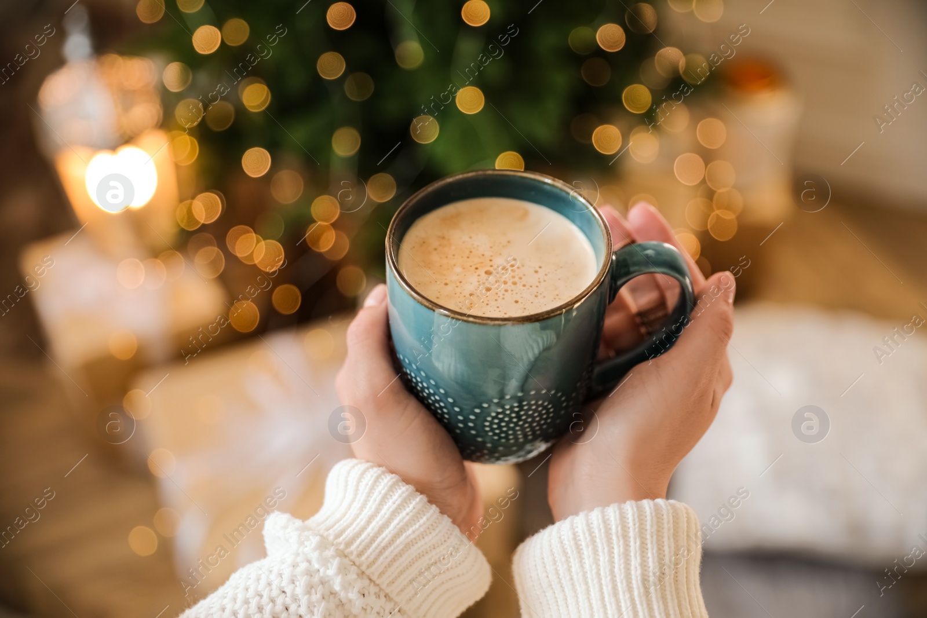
Is the breadth of the mug handle near 678,316 smaller than 5 centimetres?
yep
Which is nearer to the camera, would you say: the mug handle near 678,316 or the teal ceramic mug near 520,353?
teal ceramic mug
I'd like the real length of the frothy coffee near 497,256, please. [cm] Just the number.
8.1
Need the mug rim near 489,318's length. [cm] Just the number.
8.5
At what distance from the camera does the mug rim near 489,318 appear? [cm] Just the number.
32.6
Could you tell me how far apart the mug handle near 678,316 and the mug rim near 489,318 really are? [cm] Just the number.
10.4
